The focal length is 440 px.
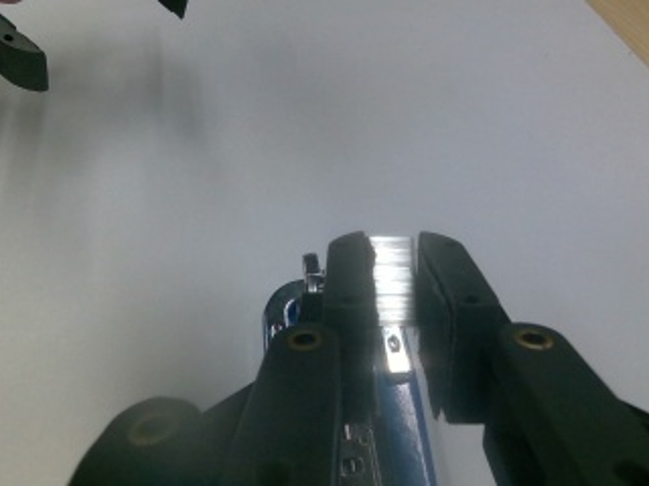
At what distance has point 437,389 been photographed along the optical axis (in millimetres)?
81

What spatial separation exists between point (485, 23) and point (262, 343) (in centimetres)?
28.3

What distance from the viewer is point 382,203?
0.746 feet

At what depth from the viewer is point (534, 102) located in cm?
26.3

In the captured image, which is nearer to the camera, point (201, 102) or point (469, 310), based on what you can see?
point (469, 310)

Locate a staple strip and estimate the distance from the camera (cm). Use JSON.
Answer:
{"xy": [392, 266], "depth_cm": 10.0}

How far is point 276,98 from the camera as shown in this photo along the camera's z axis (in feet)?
0.936

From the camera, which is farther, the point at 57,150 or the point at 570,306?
the point at 57,150

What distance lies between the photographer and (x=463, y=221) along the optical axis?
21.6cm

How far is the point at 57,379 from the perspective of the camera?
18.9 centimetres

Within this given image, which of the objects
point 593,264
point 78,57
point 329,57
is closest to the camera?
point 593,264

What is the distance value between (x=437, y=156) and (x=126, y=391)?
0.189 metres

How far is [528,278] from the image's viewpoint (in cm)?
19.4

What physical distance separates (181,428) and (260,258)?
0.156 meters

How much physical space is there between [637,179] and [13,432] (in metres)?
0.308

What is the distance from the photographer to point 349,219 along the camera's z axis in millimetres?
223

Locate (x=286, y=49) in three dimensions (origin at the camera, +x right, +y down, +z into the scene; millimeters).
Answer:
(-26, -139, 317)

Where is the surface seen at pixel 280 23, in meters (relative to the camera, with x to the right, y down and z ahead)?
(-0.033, -0.168, 0.338)
